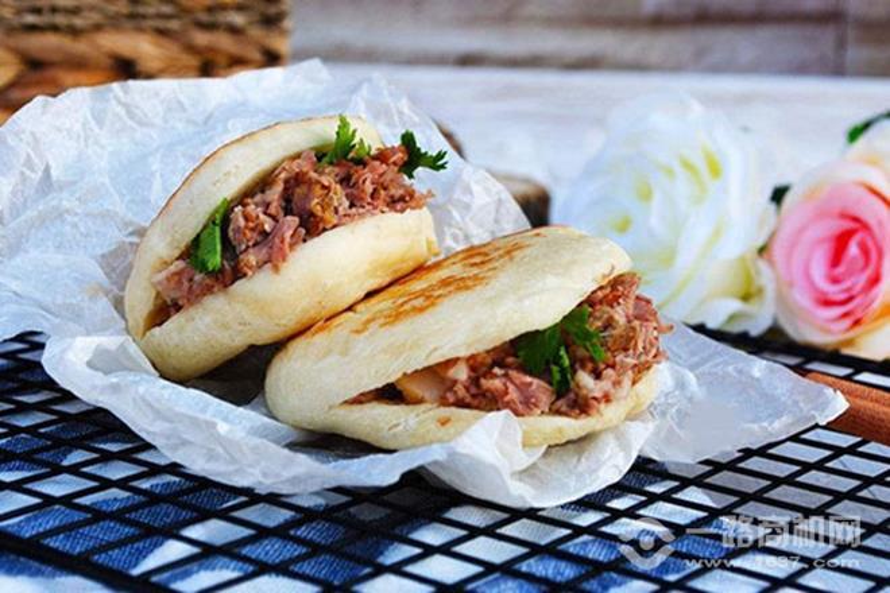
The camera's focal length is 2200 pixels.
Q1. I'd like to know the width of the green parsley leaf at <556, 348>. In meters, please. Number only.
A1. 0.021

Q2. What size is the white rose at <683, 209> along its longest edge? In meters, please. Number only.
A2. 0.093

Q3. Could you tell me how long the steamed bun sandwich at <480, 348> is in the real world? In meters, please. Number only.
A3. 0.108

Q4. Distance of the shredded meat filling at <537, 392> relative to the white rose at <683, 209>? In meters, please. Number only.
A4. 0.203

